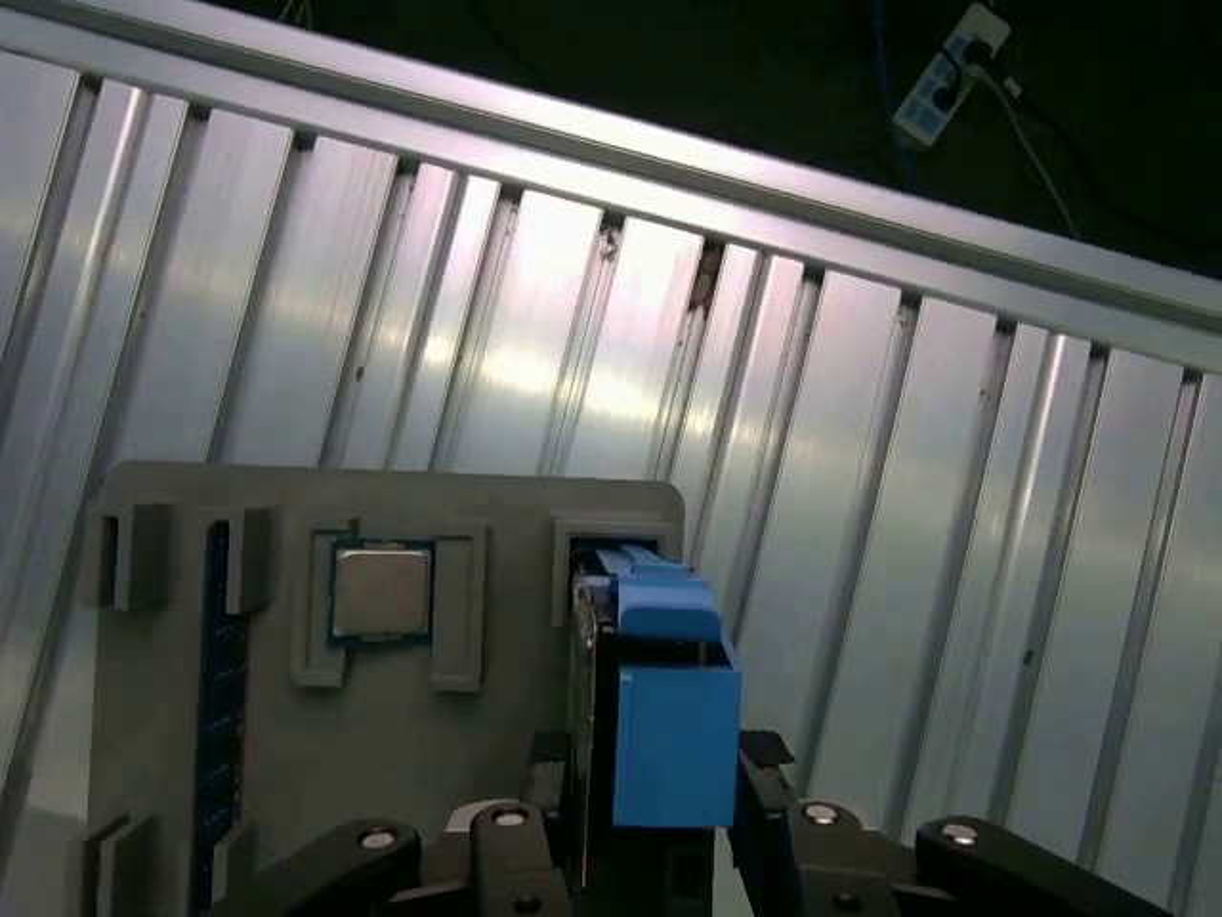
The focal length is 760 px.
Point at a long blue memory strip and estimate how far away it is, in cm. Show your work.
Pixel: (220, 709)
Edges: (216, 844), (229, 525)
Apparent size = √((229 − 216)² + (844 − 525)²) = 319 px
Real size ≈ 10.7 cm
Depth = focal length × real size / apparent size = 760 × 10.7 / 319 = 25.5 cm
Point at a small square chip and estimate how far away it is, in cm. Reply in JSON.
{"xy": [379, 591], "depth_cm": 26.1}
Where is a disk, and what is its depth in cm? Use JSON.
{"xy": [673, 717], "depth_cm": 12.7}
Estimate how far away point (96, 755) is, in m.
0.269
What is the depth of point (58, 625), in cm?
27.4
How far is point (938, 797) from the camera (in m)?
0.292
